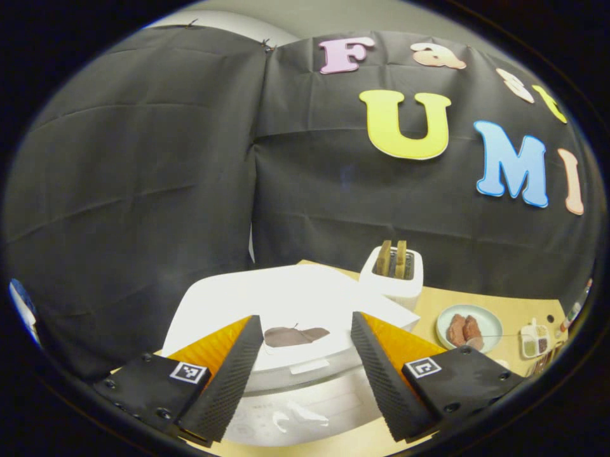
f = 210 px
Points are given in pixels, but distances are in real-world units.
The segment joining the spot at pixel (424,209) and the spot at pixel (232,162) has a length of 803 millimeters.
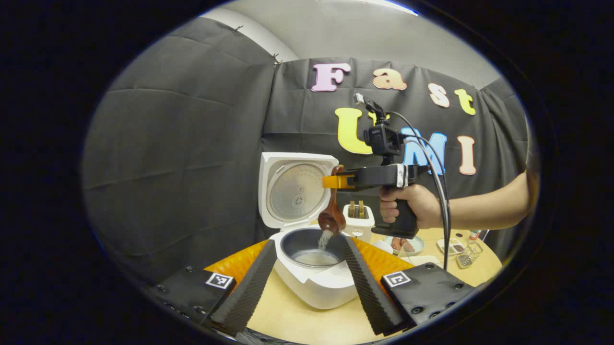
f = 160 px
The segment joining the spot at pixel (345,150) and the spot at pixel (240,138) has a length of 668 millimeters.
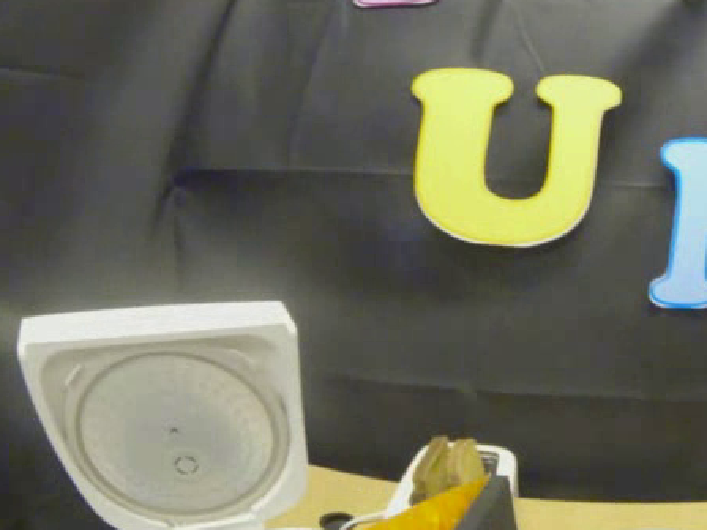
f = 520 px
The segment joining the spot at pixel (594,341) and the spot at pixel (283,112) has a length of 764 millimeters.
